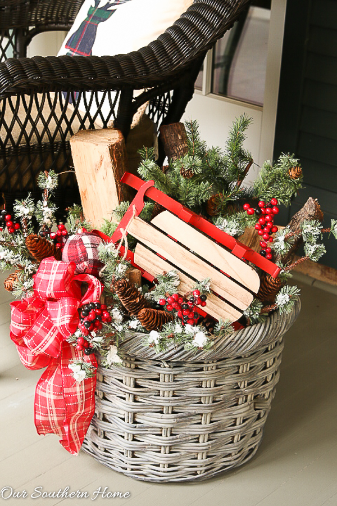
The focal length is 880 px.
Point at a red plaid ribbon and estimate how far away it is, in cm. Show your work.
Location: (55, 351)
Edge pixels: (49, 258), (71, 452)
Size in pixels = √((71 − 49)² + (452 − 258)²) = 195 px
True size ≈ 41.3 cm
Distance from the camera = focal length × true size / size in pixels = 880 × 41.3 / 195 = 186.4 cm
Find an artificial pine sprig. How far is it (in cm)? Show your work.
Location: (237, 151)
Edge pixels: (236, 185), (241, 114)
Size in pixels = √((241 − 236)² + (185 − 114)²) = 71 px
True size ≈ 16.0 cm
Distance from the camera = focal length × true size / size in pixels = 880 × 16.0 / 71 = 198.3 cm
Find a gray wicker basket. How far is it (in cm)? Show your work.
Location: (187, 405)
Edge pixels: (87, 452), (298, 312)
Size in pixels = √((298 − 87)² + (452 − 312)²) = 253 px
True size ≈ 54.1 cm
Distance from the camera = focal length × true size / size in pixels = 880 × 54.1 / 253 = 188.2 cm
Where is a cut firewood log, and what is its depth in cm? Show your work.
Location: (100, 172)
Edge pixels: (97, 130), (99, 226)
Size in pixels = √((99 − 97)² + (226 − 130)²) = 96 px
True size ≈ 21.4 cm
Distance from the camera = focal length × true size / size in pixels = 880 × 21.4 / 96 = 196.2 cm
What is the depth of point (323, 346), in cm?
247.0
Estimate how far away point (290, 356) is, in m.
2.421
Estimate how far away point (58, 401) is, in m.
1.880
